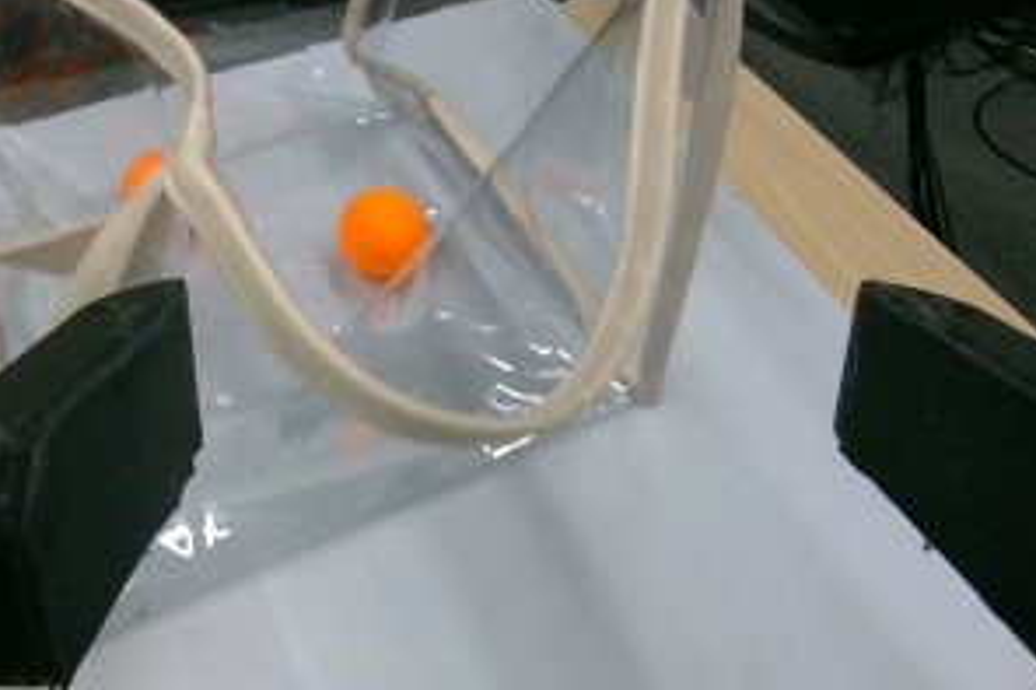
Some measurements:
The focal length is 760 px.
farther from camera (the bag vs the orange ball at x=386, y=225):
The bag
